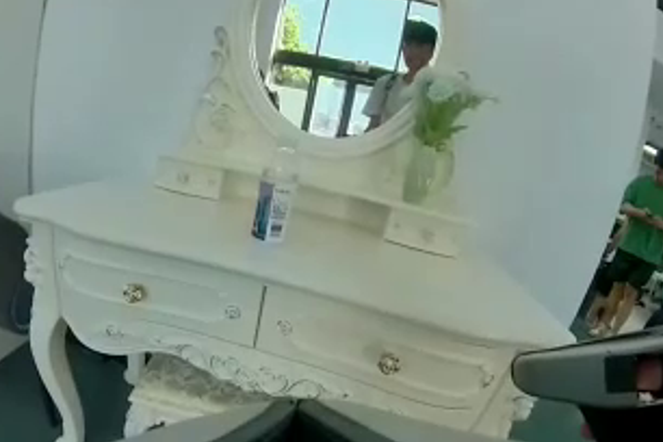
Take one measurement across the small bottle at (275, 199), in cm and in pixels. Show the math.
Actual size ≈ 15.0 cm
Edges: (268, 242), (285, 148)
Apparent size = √((285 - 268)² + (242 - 148)²) = 96 px
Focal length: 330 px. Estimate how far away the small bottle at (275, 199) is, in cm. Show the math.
Distance from the camera = focal length × actual size / apparent size = 330 × 15.0 / 96 = 51.6 cm
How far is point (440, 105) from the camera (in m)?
0.594
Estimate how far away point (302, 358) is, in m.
0.505
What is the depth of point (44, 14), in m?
0.808
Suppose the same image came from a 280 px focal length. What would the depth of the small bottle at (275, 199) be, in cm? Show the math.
Distance from the camera = focal length × actual size / apparent size = 280 × 15.0 / 96 = 43.8 cm
